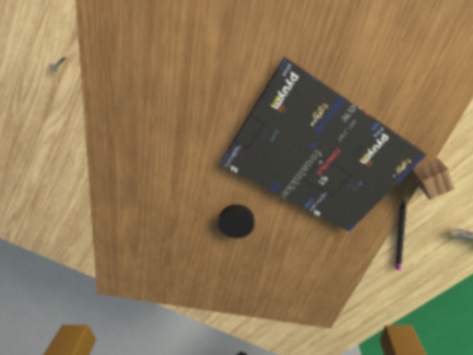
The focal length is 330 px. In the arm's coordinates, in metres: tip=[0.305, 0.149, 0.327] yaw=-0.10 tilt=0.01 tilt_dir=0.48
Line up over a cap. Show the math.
Cap: at (235, 221)
Going straight down, the gripper lands at: (250, 91)
Offset right in the picture ≈ -0.024 m
Offset up in the picture ≈ -0.163 m
Picture right, in the arm's axes = (cos(yaw), sin(yaw)) = (cos(-0.10), sin(-0.10)) = (0.995, -0.100)
Picture up, in the arm's axes = (-sin(yaw), cos(yaw)) = (0.100, 0.995)
Move = offset right × picture right + offset up × picture up = -0.024 × (0.995, -0.100) + (-0.163) × (0.100, 0.995) = (-0.040, -0.160) m
New position = tip + move = (0.305, 0.149) + (-0.040, -0.160) = (0.265, -0.011) m
Distance to move = √((-0.040)² + (-0.160)²) = 0.165 m
Already lined up (within 0.02 m)? 0.165 ≥ 0.02, so no
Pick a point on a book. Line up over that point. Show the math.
Book: at (319, 148)
Going straight down, the gripper lands at: (250, 91)
Offset right in the picture ≈ 0.077 m
Offset up in the picture ≈ -0.062 m
Picture right, in the arm's axes = (cos(yaw), sin(yaw)) = (cos(-0.10), sin(-0.10)) = (0.995, -0.100)
Picture up, in the arm's axes = (-sin(yaw), cos(yaw)) = (0.100, 0.995)
Move = offset right × picture right + offset up × picture up = 0.077 × (0.995, -0.100) + (-0.062) × (0.100, 0.995) = (0.070, -0.069) m
New position = tip + move = (0.305, 0.149) + (0.070, -0.069) = (0.375, 0.080) m
Distance to move = √(0.070² + (-0.069)²) = 0.098 m
Already lined up (within 0.02 m)? 0.098 ≥ 0.02, so no
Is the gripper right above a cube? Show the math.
Cube: at (434, 178)
Going straight down, the gripper lands at: (250, 91)
Offset right in the picture ≈ 0.207 m
Offset up in the picture ≈ -0.092 m
Picture right, in the arm's axes = (cos(yaw), sin(yaw)) = (cos(-0.10), sin(-0.10)) = (0.995, -0.100)
Picture up, in the arm's axes = (-sin(yaw), cos(yaw)) = (0.100, 0.995)
Move = offset right × picture right + offset up × picture up = 0.207 × (0.995, -0.100) + (-0.092) × (0.100, 0.995) = (0.197, -0.112) m
New position = tip + move = (0.305, 0.149) + (0.197, -0.112) = (0.502, 0.037) m
Distance to move = √(0.197² + (-0.112)²) = 0.227 m
Lined up (within 0.02 m)? 0.227 ≥ 0.02, so no
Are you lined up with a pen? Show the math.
Pen: at (401, 235)
Going straight down, the gripper lands at: (250, 91)
Offset right in the picture ≈ 0.201 m
Offset up in the picture ≈ -0.195 m
Picture right, in the arm's axes = (cos(yaw), sin(yaw)) = (cos(-0.10), sin(-0.10)) = (0.995, -0.100)
Picture up, in the arm's axes = (-sin(yaw), cos(yaw)) = (0.100, 0.995)
Move = offset right × picture right + offset up × picture up = 0.201 × (0.995, -0.100) + (-0.195) × (0.100, 0.995) = (0.180, -0.214) m
New position = tip + move = (0.305, 0.149) + (0.180, -0.214) = (0.485, -0.065) m
Distance to move = √(0.180² + (-0.214)²) = 0.280 m
Lined up (within 0.02 m)? 0.280 ≥ 0.02, so no
